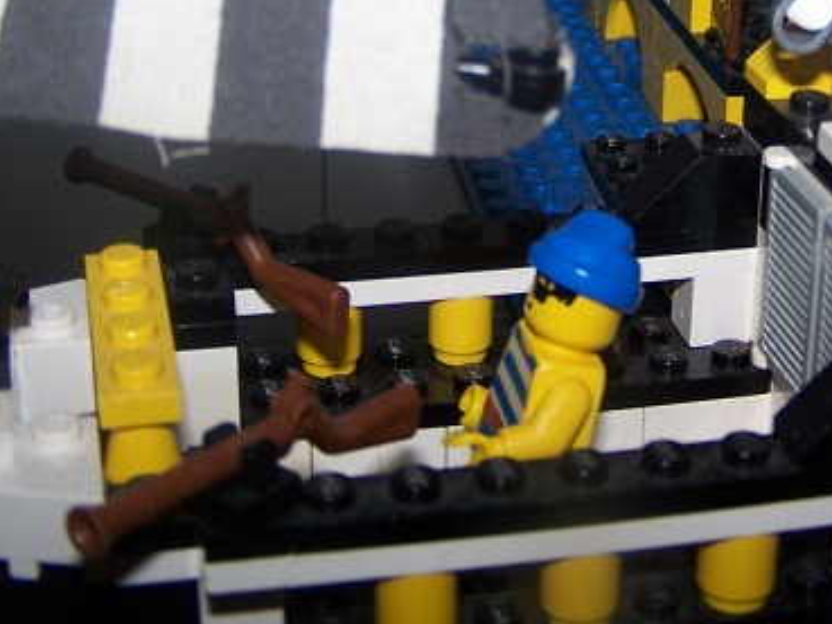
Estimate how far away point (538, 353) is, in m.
0.199
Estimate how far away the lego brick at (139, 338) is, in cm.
19.2
